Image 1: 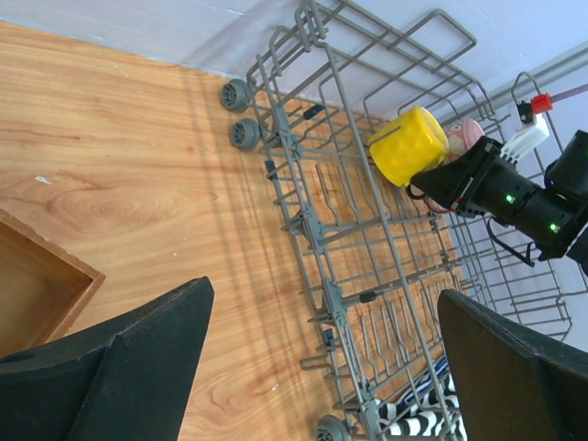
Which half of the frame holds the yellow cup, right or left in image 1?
right
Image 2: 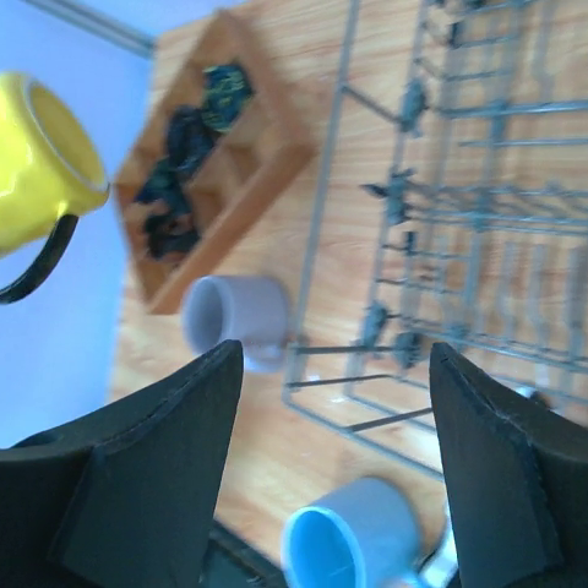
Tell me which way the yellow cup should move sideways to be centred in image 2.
right
